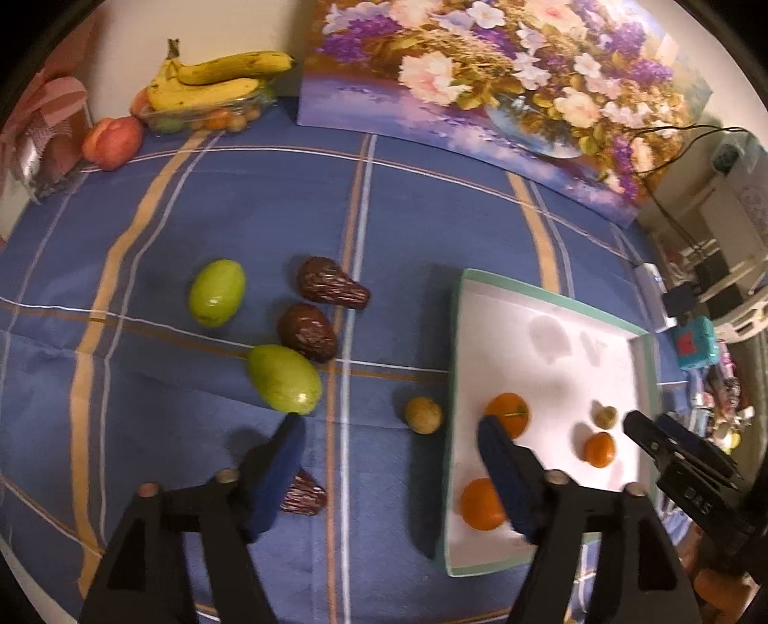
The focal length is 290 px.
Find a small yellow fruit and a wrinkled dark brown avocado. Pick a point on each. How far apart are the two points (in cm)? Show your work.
Small yellow fruit: at (422, 412), depth ≈ 18.8 cm
Wrinkled dark brown avocado: at (324, 282), depth ≈ 19.7 cm
Difference across the image ≈ 11.0 cm
Depth difference = 19.7 - 18.8 = 0.9 cm
Total distance = √(difference across the image² + depth difference²) = √(11.0² + 0.9²) = 11.0 cm
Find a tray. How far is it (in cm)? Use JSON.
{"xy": [534, 343], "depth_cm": 25.0}
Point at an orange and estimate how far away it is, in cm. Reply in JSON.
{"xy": [481, 510], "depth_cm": 16.3}
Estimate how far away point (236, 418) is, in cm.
17.6
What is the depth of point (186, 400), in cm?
17.0
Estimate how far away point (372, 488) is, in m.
0.18
